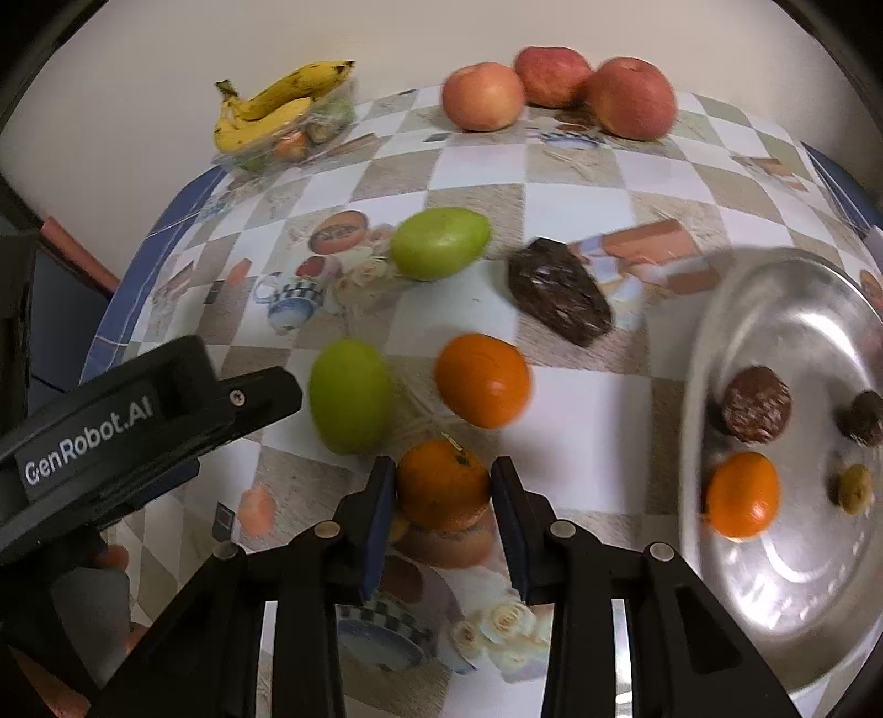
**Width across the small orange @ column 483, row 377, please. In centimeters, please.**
3.8 centimeters

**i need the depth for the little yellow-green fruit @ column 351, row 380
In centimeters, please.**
13.1 centimeters

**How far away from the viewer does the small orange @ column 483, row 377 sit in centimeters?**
12.0 centimeters

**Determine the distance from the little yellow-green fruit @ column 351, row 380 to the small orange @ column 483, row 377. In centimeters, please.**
5.2 centimeters

